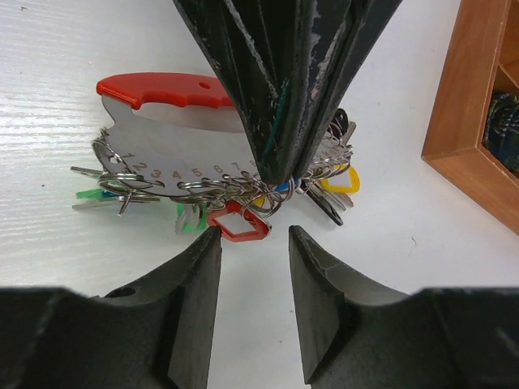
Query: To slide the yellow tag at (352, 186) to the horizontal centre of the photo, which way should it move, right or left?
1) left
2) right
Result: 1)
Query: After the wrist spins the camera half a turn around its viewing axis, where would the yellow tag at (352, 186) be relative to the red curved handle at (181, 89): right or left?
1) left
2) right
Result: 1)
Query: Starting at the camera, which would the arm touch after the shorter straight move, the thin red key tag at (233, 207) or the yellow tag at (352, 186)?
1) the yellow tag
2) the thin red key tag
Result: 2)
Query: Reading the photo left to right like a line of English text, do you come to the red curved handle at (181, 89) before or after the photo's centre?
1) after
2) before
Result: 2)
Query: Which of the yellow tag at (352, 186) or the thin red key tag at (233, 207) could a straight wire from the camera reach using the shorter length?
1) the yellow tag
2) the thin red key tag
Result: 2)
